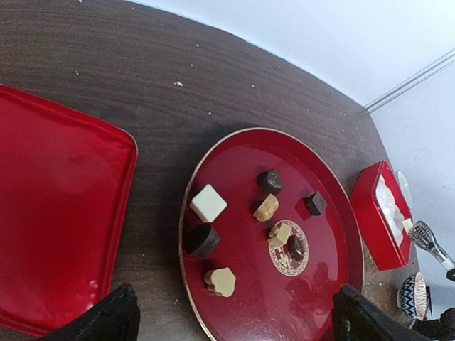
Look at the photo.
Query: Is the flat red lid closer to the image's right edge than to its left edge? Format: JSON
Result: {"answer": "no"}
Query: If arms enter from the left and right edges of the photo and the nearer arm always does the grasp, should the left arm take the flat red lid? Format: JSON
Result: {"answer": "yes"}
